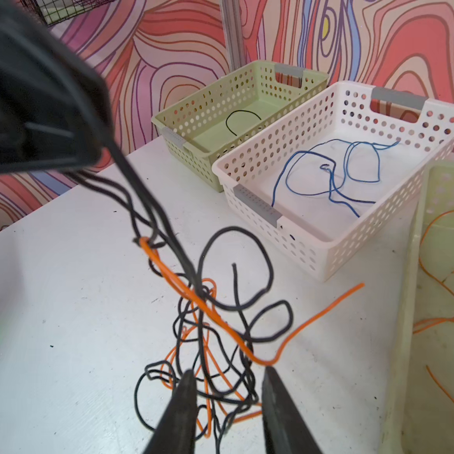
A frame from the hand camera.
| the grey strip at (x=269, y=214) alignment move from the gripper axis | Right: 5.4 centimeters; down: 3.0 centimeters |
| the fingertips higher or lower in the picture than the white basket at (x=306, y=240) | Lower |
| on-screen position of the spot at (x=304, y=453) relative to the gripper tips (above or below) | Below |
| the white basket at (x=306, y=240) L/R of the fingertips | Right |
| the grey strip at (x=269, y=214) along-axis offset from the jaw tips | 21.1 centimeters |
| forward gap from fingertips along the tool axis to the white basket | 17.2 centimeters |
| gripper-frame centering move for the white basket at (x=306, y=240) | Right: 8.5 centimeters; down: 4.0 centimeters |
